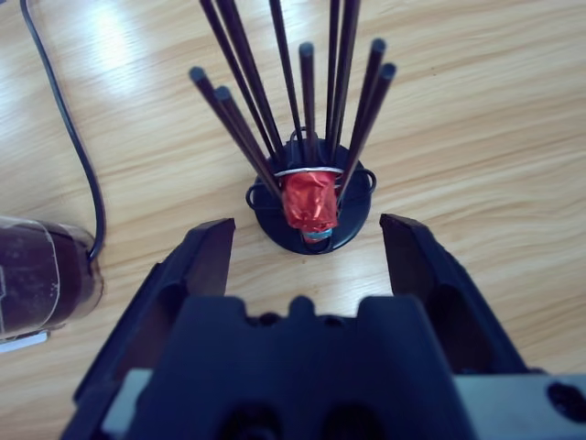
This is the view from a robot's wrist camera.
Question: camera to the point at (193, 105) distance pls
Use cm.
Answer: 27.4 centimeters

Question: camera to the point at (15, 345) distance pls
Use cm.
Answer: 24.2 centimeters

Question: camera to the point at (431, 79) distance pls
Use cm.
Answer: 26.2 centimeters

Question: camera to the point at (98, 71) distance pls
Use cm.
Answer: 28.5 centimeters

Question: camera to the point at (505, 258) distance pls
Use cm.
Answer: 24.2 centimeters

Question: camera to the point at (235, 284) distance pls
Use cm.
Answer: 25.3 centimeters

